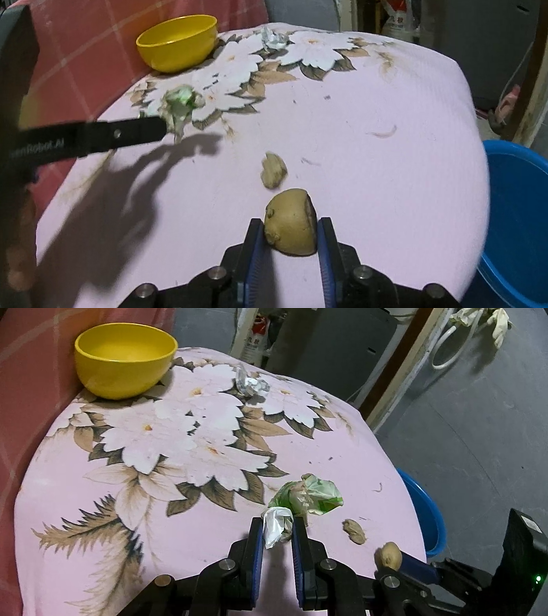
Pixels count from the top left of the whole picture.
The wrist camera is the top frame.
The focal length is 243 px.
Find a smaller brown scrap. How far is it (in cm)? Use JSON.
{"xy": [273, 170], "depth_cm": 15.5}
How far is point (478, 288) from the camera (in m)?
0.161
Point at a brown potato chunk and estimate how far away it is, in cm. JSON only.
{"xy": [290, 231], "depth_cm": 11.2}
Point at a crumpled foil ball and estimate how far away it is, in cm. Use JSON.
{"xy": [273, 39], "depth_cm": 27.1}
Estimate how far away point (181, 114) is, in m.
0.150
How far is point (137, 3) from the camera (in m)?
0.274
